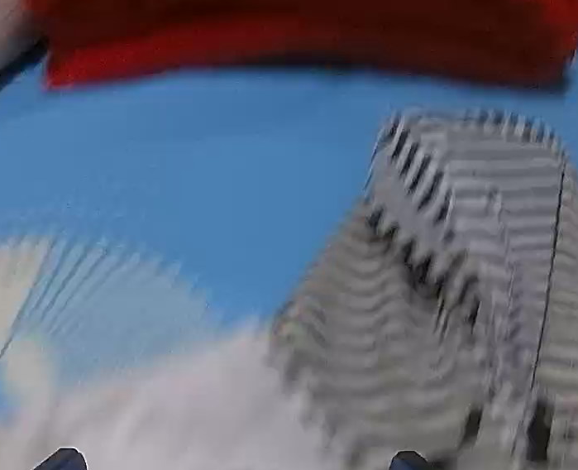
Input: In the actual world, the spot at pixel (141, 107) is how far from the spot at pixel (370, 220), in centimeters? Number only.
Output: 26.2
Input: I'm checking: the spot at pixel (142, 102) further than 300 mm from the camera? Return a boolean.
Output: true
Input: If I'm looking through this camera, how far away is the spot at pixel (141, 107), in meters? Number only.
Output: 0.543
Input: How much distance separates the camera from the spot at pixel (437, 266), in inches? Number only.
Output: 13.3
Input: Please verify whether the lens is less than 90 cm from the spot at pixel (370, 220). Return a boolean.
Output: true
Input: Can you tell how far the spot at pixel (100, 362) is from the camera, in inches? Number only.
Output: 12.6
